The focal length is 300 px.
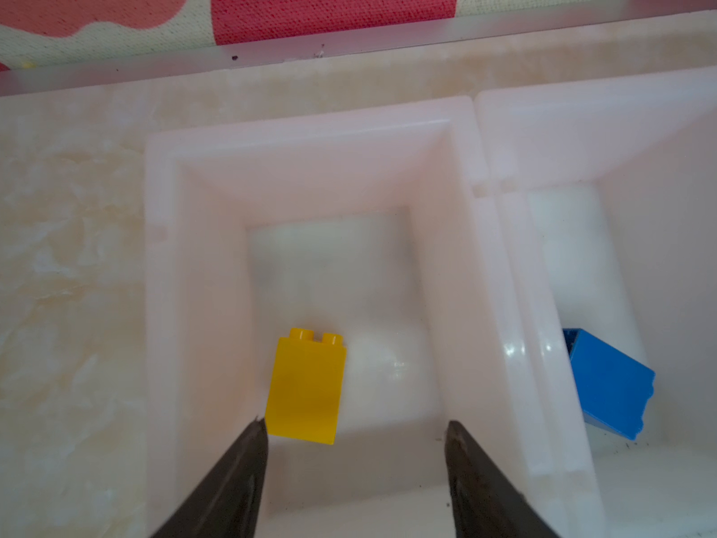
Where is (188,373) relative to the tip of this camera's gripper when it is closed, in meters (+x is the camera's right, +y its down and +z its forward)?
(-0.054, -0.017, 0.003)

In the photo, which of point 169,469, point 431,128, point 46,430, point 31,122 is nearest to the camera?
point 169,469

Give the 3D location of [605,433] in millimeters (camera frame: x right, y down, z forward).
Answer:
(133, 83, 165)

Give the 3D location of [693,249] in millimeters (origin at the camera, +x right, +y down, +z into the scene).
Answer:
(159, -9, 143)

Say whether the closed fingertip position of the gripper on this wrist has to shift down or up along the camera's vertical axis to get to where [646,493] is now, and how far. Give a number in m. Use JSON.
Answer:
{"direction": "down", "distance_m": 0.042}

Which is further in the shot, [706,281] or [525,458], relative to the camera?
[706,281]

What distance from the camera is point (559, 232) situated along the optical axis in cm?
18.4

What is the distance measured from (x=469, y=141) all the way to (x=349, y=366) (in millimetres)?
121

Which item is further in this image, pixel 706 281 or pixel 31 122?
pixel 31 122

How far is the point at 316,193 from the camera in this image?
0.481 feet

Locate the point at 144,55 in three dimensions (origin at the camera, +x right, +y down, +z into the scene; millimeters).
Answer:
(-160, -149, 219)

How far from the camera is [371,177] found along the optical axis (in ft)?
0.451

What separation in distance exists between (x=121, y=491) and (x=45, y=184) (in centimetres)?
17.4

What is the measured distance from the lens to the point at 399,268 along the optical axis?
0.582 feet

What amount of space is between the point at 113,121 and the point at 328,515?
25.1 cm

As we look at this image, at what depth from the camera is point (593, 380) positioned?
0.138 metres

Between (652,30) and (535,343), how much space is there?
0.267 meters

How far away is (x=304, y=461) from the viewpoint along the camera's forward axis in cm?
16.0

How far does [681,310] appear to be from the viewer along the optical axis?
6.01 inches

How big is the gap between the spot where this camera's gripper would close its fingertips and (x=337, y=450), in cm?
7.8

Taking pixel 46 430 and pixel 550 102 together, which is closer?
pixel 550 102

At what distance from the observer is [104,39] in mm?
210

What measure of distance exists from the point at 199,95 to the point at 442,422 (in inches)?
9.48

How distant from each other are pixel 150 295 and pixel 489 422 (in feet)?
0.405

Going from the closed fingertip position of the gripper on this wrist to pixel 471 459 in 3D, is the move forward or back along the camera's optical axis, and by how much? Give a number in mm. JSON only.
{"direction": "back", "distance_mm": 19}

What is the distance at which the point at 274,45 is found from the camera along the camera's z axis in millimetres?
224

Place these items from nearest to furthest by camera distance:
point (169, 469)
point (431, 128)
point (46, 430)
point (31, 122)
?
point (169, 469) → point (431, 128) → point (46, 430) → point (31, 122)
